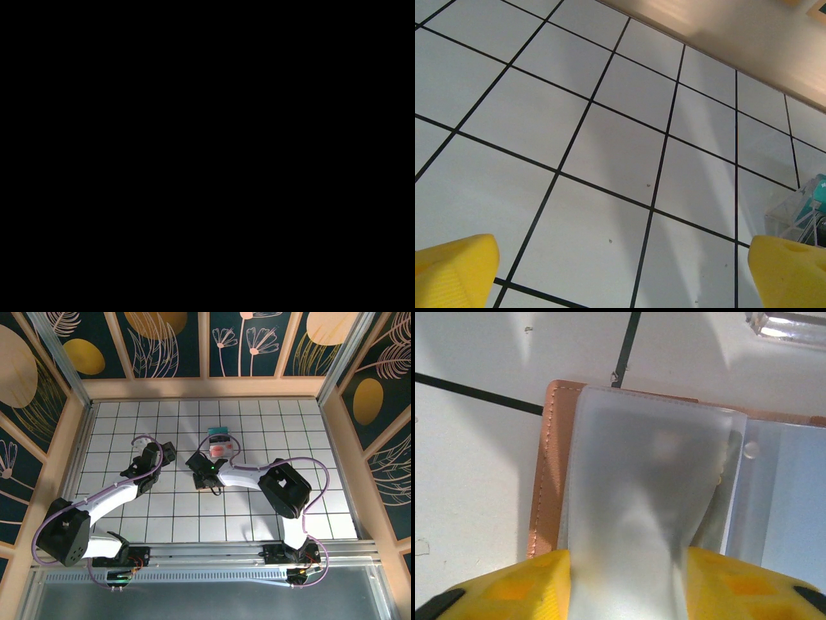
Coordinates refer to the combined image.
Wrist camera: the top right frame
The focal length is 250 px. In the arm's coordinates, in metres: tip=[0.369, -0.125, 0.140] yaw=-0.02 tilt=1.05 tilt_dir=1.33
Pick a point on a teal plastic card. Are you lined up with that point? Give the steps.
Teal plastic card: at (819, 191)
Spot straight below the gripper: (564, 279)
Gap right in the image ~ 0.232 m
Gap up in the image ~ 0.082 m
Image right, in the arm's axes = (cos(yaw), sin(yaw)) = (cos(-0.02), sin(-0.02)) = (1.000, -0.020)
Image up, in the arm's axes = (-sin(yaw), cos(yaw)) = (0.020, 1.000)
Move = gap right * image right + gap up * image up = 0.232 * (1.000, -0.020) + 0.082 * (0.020, 1.000) = (0.234, 0.077) m
New position = tip + move = (0.369, -0.125) + (0.234, 0.077) = (0.603, -0.048) m
Distance to move = sqrt(0.234**2 + 0.077**2) = 0.246 m
Lined up (within 0.02 m)? 0.246 >= 0.02, so no
